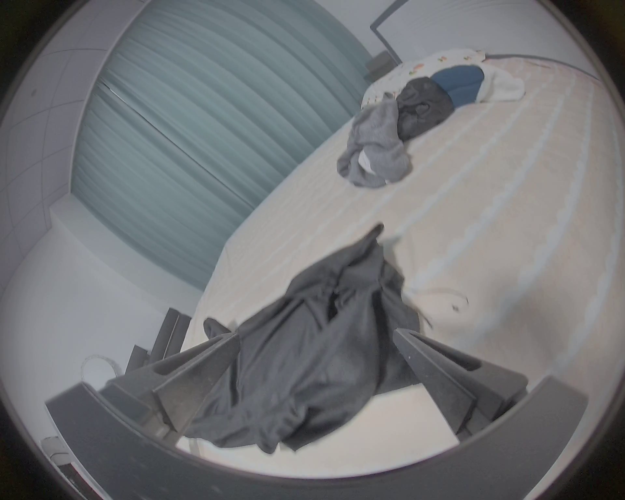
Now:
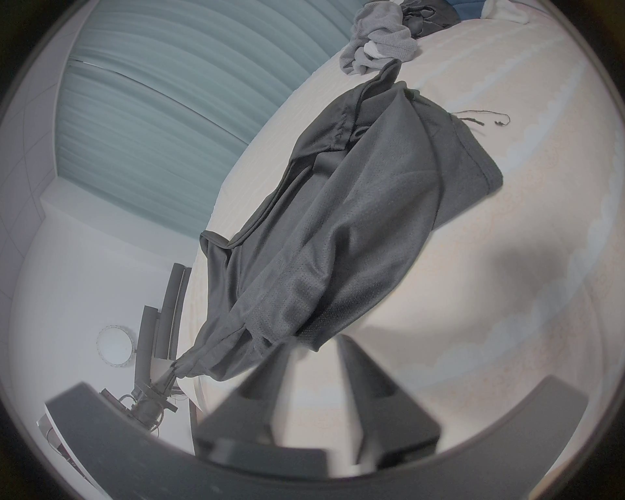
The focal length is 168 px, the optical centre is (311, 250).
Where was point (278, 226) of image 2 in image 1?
[274, 342]
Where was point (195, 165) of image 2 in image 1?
[202, 219]
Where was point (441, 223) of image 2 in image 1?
[381, 393]
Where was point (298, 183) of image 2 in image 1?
[291, 310]
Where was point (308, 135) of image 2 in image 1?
[299, 284]
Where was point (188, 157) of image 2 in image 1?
[197, 211]
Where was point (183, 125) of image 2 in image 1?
[195, 181]
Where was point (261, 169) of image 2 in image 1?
[262, 260]
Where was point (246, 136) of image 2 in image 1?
[252, 199]
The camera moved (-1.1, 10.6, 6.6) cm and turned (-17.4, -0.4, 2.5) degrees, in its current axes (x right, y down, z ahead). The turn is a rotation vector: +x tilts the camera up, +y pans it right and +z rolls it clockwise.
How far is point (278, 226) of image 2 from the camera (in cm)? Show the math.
Same point in image 1: (274, 342)
Lens distortion: too large to triangulate
Estimated depth ~ 22.8 cm
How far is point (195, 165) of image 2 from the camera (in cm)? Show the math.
Same point in image 1: (202, 219)
Lens distortion: too large to triangulate
Estimated depth ~ 135.1 cm
